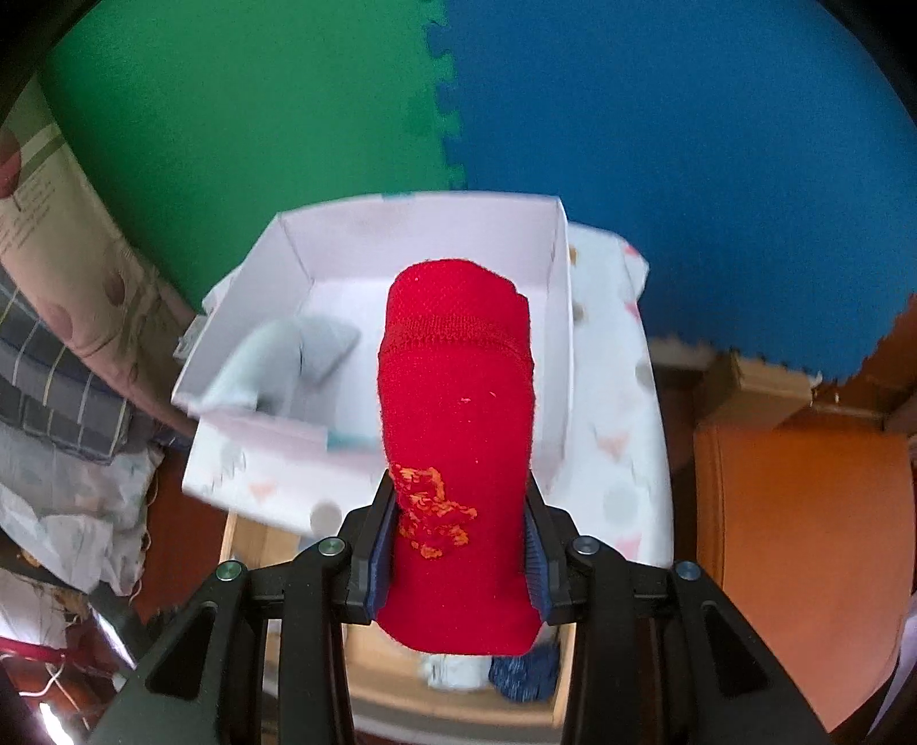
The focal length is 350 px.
Say whether the white cardboard box at (329, 259) appears up or down from the red garment at (457, 394) in the image.
Up
Is the red garment at (457, 394) slimmer than 2 centimetres? Return a boolean.
False
If the red garment at (457, 394) stays put, does the white cardboard box at (329, 259) need a nudge closer to the camera or farther from the camera to meet it?
Closer
